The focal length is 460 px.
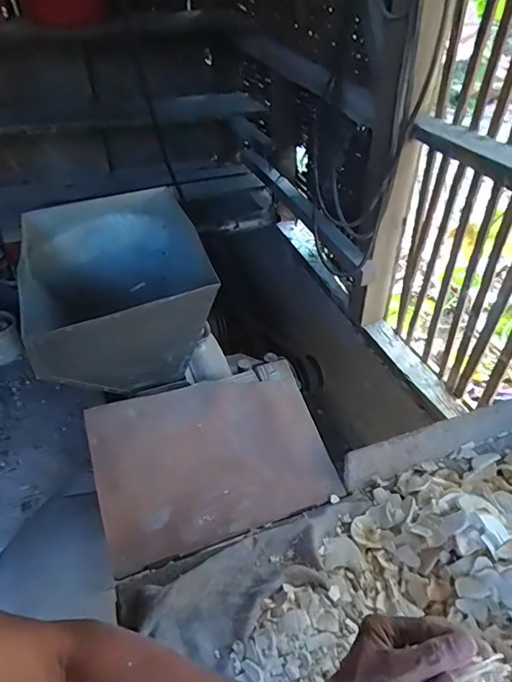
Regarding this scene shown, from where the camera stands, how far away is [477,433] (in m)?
0.69

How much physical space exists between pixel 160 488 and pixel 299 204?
118.1 centimetres

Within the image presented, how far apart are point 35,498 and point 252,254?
1.12 metres

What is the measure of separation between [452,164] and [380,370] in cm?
61.7

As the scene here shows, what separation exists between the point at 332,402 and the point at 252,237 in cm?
69.2

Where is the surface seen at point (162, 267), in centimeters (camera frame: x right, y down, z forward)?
(-15.2, -12.0, 74.2)

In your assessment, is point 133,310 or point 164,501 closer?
point 133,310

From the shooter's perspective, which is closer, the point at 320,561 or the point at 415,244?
the point at 320,561

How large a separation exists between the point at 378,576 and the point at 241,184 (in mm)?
1874

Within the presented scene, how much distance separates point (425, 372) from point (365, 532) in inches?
32.39

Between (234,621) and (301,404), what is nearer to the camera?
(234,621)

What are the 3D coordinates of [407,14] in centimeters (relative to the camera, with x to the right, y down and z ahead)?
(27.1, -58.7, 82.1)

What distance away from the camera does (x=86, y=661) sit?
13.33 inches

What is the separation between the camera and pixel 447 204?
3.460 ft

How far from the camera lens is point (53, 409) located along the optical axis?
1711 mm

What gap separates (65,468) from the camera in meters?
1.52

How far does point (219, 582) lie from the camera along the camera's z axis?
527 mm

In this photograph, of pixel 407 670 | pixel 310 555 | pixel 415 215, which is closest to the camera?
pixel 407 670

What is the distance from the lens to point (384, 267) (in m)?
1.29

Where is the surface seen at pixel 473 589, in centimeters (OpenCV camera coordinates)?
(24.0, 27.4, 50.5)

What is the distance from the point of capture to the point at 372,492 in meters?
0.64

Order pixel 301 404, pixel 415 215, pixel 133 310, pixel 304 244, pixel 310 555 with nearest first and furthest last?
pixel 133 310, pixel 310 555, pixel 301 404, pixel 415 215, pixel 304 244

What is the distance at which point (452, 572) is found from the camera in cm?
52.4
